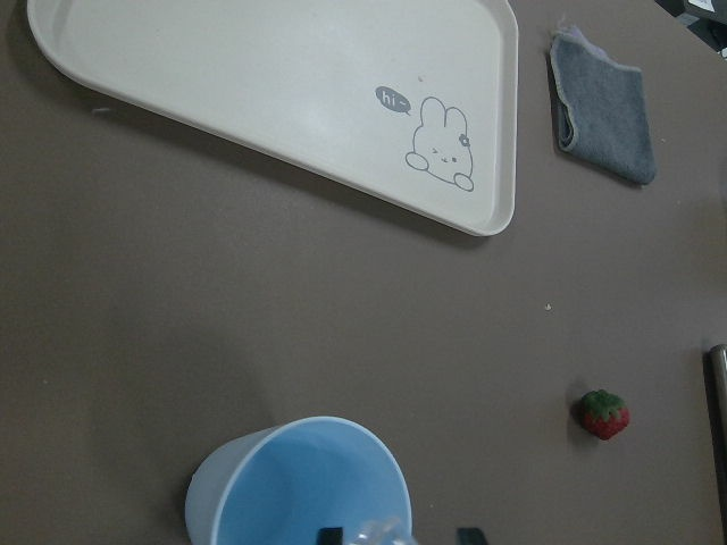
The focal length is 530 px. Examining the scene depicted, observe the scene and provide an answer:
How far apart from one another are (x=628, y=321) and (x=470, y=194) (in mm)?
188

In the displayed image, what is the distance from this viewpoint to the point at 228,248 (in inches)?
10.80

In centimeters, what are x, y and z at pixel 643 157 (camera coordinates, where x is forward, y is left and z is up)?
(49.1, -26.0, 11.0)

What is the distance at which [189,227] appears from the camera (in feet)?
0.871

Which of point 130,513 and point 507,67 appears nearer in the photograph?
point 130,513

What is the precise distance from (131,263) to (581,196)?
0.359m

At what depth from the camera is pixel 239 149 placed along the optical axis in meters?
0.290

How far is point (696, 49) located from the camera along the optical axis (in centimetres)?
63.9

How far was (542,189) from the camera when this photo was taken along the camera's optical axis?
421mm

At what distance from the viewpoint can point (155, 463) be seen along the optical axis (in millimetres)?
234

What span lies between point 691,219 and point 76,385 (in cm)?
56.3

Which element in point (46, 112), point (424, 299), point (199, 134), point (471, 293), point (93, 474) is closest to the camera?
point (93, 474)

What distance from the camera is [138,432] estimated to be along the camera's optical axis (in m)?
0.234

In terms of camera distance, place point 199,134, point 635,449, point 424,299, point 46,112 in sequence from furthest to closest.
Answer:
point 635,449 > point 424,299 > point 199,134 > point 46,112

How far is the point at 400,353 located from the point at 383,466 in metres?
0.114

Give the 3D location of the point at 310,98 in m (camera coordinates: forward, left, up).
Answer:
(0.320, 0.032, 0.108)

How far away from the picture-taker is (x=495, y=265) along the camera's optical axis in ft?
1.228

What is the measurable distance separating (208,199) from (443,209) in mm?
158

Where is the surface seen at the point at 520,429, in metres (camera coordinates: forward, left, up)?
(0.352, -0.104, -0.103)

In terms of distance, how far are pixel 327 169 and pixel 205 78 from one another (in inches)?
3.22

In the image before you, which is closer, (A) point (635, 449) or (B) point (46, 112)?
(B) point (46, 112)

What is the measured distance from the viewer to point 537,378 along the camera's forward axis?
0.371 meters

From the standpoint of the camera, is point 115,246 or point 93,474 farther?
point 115,246
